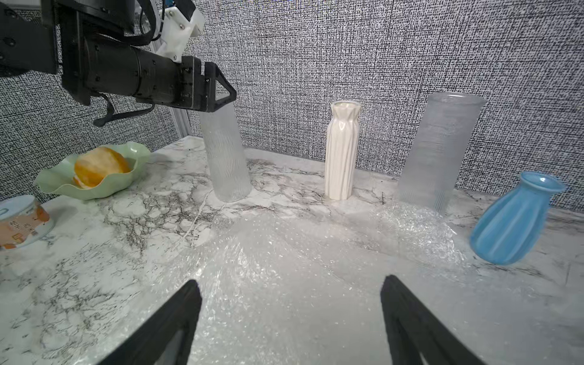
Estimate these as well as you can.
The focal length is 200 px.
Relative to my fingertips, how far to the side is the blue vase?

30.1 centimeters right

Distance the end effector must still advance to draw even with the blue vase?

around 15.7 centimeters

